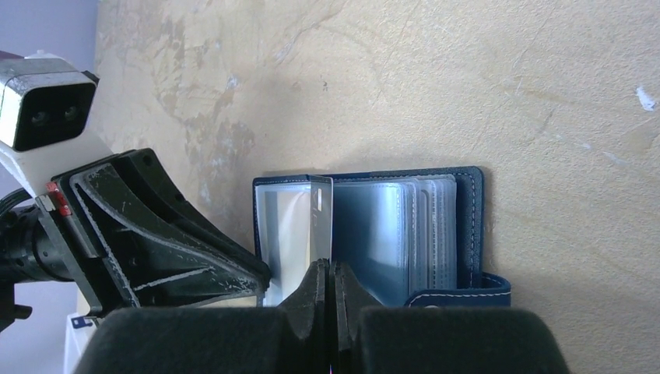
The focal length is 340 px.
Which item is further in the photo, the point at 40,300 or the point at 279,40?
the point at 40,300

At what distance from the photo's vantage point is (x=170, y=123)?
0.373 meters

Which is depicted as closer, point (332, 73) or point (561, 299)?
point (561, 299)

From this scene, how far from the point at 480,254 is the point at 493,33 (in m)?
0.089

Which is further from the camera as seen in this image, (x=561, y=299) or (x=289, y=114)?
(x=289, y=114)

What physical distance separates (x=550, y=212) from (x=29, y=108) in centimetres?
24.8

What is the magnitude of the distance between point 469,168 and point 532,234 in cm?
3.4

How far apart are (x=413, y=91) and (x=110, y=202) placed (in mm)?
179

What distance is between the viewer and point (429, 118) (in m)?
0.155

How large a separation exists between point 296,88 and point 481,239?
149mm

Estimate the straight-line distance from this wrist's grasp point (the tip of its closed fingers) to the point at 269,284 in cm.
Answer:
9.2

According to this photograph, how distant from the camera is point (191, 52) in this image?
0.338m

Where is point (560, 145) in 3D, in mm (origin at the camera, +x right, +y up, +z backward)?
(80, 16, -119)

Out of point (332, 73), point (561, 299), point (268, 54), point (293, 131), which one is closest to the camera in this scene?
point (561, 299)

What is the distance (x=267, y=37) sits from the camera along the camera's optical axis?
24.7 cm

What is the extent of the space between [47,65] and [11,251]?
0.419ft

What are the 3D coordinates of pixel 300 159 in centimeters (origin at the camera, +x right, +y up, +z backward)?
(-2.2, 2.0, -21.7)

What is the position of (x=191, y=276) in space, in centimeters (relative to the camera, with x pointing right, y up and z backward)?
(-9.3, -5.5, -21.7)

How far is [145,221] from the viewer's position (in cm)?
20.1

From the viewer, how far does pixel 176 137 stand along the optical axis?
1.182ft

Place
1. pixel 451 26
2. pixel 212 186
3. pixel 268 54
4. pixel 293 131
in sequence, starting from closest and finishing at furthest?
pixel 451 26, pixel 293 131, pixel 268 54, pixel 212 186

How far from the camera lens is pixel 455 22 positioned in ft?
0.484

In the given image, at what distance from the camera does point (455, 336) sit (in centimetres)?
3.3

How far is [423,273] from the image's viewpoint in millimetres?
133

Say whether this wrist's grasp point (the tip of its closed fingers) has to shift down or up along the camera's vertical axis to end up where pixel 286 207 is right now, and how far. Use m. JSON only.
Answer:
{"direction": "up", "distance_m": 0.026}

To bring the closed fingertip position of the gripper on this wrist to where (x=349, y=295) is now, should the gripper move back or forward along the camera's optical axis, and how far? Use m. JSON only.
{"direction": "back", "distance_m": 0.051}

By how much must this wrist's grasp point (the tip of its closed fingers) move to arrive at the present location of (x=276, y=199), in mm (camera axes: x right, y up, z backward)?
(-35, 30, -69)
